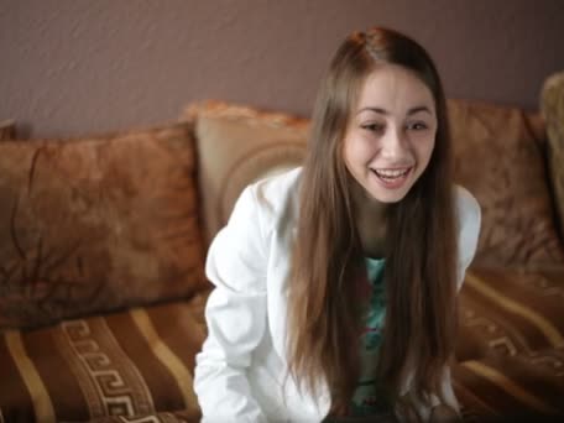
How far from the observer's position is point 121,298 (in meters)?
1.83

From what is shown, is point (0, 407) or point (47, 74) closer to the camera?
point (0, 407)

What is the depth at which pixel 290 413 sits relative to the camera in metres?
1.30

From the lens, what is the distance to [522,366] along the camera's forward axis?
1.67 meters

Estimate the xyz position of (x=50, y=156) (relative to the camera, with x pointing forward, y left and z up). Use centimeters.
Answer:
(179, 57, 14)

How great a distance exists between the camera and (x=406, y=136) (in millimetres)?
1158

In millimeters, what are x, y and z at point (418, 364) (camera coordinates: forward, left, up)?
(1314, -243, -272)

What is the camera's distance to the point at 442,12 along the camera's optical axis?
2292mm

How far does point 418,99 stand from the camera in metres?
1.15

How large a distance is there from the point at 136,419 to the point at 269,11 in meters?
1.23

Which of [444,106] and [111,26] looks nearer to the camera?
[444,106]

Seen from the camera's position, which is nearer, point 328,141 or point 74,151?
point 328,141

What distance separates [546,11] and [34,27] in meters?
1.60

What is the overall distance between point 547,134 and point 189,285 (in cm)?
119

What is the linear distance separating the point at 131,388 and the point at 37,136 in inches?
32.4

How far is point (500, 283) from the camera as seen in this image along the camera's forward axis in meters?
2.04

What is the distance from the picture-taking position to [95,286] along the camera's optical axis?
1.80 m

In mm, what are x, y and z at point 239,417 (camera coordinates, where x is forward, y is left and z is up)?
(1186, 69, -333)

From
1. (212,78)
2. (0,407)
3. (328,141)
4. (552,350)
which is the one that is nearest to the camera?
(328,141)

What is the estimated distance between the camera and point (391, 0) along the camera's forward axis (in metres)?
2.23

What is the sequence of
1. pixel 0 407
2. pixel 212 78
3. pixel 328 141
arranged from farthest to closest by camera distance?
pixel 212 78
pixel 0 407
pixel 328 141

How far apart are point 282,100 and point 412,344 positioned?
3.59ft

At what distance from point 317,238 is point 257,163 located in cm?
75
